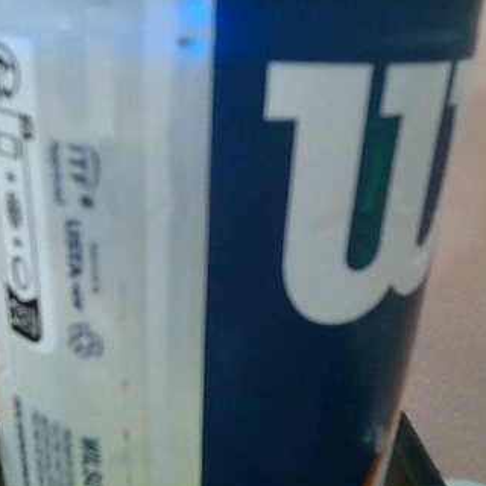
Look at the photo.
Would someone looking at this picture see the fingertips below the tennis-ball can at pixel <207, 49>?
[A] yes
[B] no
A
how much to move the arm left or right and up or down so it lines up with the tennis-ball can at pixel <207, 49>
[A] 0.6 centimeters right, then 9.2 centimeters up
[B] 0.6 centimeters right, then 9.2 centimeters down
A
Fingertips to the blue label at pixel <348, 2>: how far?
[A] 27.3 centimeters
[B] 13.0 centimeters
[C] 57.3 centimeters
B
